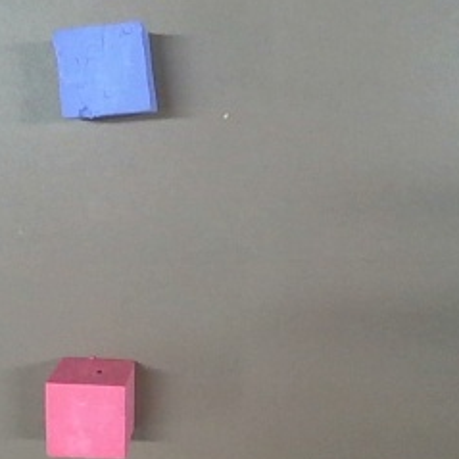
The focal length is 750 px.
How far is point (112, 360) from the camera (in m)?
0.604
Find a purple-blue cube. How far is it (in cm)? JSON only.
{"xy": [104, 70], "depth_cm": 50.3}
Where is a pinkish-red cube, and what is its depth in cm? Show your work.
Position in the image: (91, 408)
Opposite edges: (87, 457), (92, 358)
Span in pixels = √((92 - 87)² + (457 - 358)²) = 99 px
Actual span ≈ 7.9 cm
Distance from the camera = focal length · actual span / span in pixels = 750 · 7.9 / 99 = 59.8 cm
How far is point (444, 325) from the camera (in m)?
0.595
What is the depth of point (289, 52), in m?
0.556
